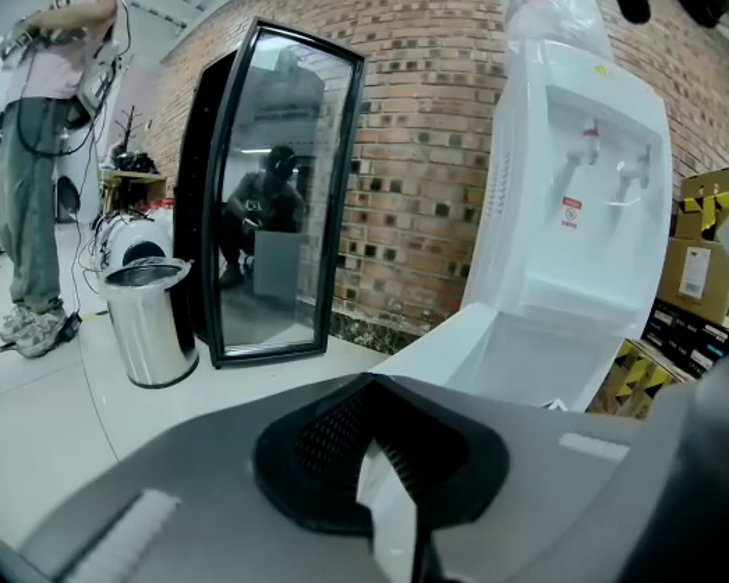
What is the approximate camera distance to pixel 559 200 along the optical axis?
0.221 meters

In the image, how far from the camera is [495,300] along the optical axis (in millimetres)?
275

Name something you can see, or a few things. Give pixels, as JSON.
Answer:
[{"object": "dispenser", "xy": [573, 194]}, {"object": "person", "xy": [50, 126]}]

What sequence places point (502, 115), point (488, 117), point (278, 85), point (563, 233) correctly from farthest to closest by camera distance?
point (488, 117)
point (278, 85)
point (502, 115)
point (563, 233)

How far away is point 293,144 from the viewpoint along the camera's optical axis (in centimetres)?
48.5

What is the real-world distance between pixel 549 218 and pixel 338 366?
713 mm

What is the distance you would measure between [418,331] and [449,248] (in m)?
0.321

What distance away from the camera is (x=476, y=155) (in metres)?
0.537

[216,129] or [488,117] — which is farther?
[488,117]

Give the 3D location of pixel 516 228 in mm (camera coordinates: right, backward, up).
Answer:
(203, -234, 81)

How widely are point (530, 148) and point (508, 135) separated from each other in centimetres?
12.9

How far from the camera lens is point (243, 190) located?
0.466 metres

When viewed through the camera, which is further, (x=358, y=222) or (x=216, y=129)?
(x=358, y=222)

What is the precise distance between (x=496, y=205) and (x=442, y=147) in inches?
15.30

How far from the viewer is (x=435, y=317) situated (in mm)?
732

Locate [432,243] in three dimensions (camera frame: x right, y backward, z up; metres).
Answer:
(0.229, -0.669, 0.159)

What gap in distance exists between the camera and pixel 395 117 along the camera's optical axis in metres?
0.589

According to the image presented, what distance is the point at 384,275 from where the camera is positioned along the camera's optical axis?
762mm
